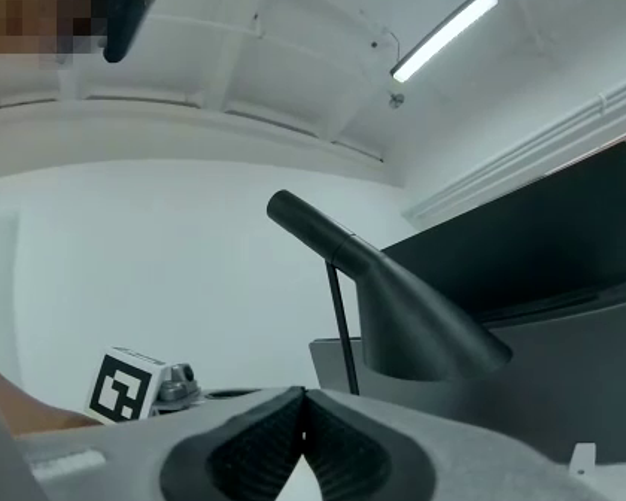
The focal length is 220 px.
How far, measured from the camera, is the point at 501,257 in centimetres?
40.7

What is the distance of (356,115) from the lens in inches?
116.01

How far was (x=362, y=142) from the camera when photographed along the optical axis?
3478 mm

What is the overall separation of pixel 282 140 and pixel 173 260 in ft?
6.563

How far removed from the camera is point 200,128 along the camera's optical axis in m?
2.134

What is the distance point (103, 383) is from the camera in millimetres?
124

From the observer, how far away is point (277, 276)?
67.87 inches

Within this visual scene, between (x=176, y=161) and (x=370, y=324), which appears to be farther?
(x=176, y=161)

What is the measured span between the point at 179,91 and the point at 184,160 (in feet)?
3.931

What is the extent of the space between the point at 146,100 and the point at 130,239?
179.7 cm

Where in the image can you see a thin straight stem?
(343, 330)

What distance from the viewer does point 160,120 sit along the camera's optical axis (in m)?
1.924

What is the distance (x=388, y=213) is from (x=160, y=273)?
2648 millimetres

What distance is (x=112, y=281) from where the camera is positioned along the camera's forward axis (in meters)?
1.109

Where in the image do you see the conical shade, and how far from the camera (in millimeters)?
(409,294), 197 millimeters

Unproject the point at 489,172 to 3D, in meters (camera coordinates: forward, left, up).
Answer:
(2.338, -2.125, 0.995)

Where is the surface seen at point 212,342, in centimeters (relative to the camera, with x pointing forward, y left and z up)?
(129.7, 65.3, -58.5)

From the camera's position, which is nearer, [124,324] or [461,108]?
[124,324]

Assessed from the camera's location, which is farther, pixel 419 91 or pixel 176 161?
pixel 419 91
